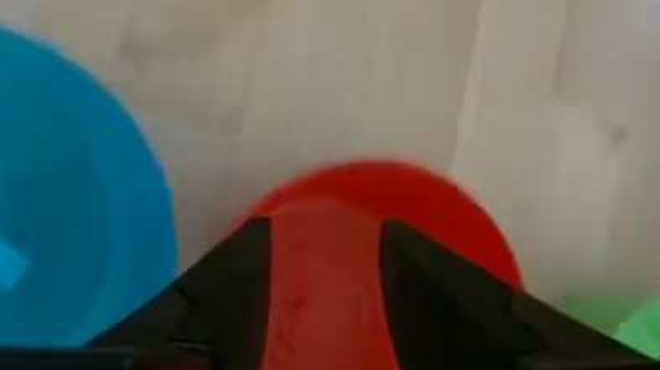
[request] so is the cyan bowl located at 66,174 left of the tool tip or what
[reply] yes
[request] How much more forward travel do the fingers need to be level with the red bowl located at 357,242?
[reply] Approx. 0.091 m.
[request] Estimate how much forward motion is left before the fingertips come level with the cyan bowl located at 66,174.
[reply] That'd be 0.070 m.
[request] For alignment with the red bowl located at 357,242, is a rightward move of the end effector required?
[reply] yes
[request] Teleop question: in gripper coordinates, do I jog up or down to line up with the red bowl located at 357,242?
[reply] You'd move down.
